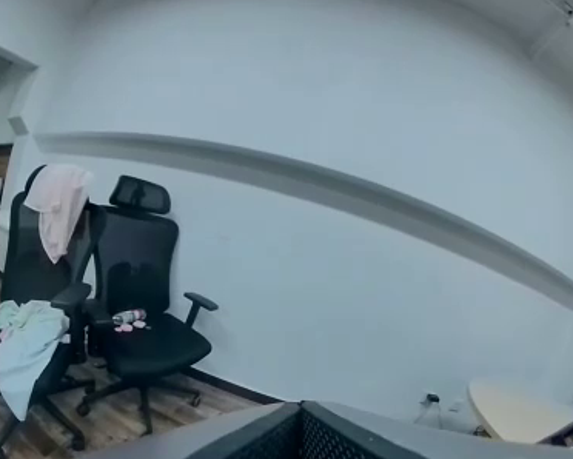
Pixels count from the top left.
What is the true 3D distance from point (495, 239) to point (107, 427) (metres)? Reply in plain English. Best guess: 2.35 meters.
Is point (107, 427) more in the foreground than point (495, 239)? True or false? true
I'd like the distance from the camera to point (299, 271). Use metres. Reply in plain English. Roughly 1.29 meters from the viewpoint.
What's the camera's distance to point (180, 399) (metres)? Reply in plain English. Looks like 1.10 meters.
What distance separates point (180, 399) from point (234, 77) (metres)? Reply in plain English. Estimated: 1.90 meters.
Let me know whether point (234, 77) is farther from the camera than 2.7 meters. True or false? false
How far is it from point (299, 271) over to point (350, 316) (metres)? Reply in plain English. That's roughly 0.39 meters.
